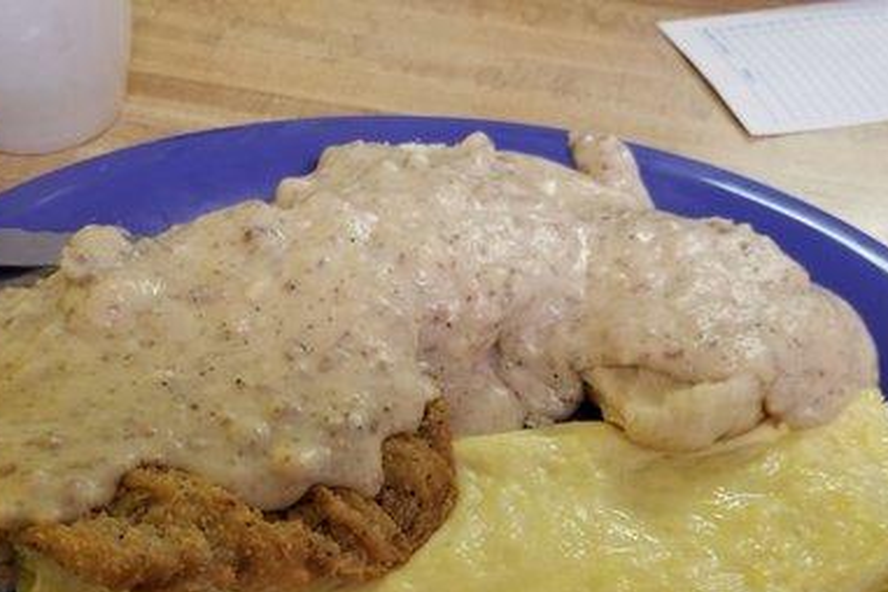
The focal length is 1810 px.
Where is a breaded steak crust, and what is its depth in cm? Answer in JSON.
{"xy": [255, 541], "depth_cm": 44.2}
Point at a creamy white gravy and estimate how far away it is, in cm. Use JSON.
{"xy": [322, 339], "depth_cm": 46.6}
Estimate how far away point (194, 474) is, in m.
0.450
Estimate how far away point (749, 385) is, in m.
0.483
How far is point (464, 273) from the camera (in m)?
0.487
